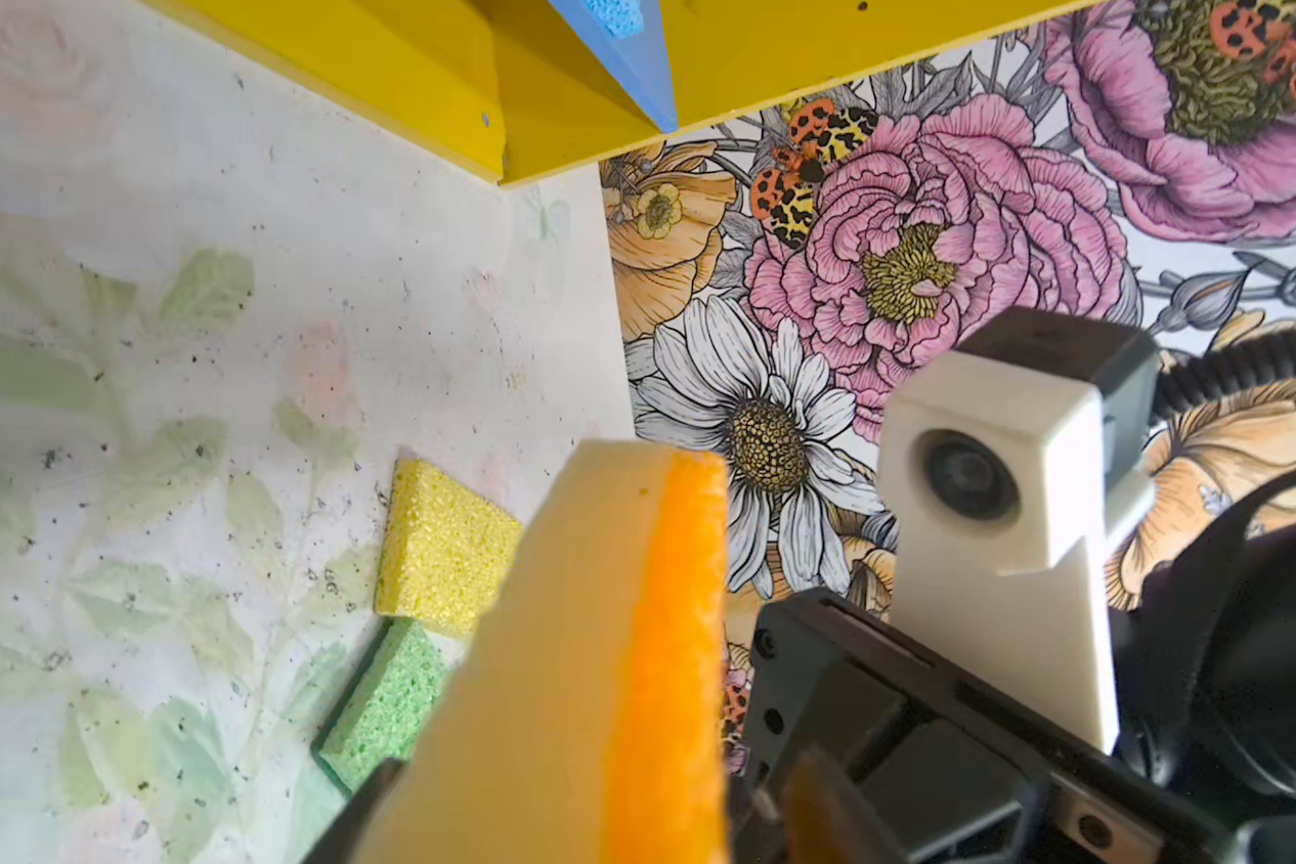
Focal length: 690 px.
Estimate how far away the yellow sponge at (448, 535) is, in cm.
36.0
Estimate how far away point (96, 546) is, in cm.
22.6
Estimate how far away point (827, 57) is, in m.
0.438
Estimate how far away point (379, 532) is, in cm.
35.1
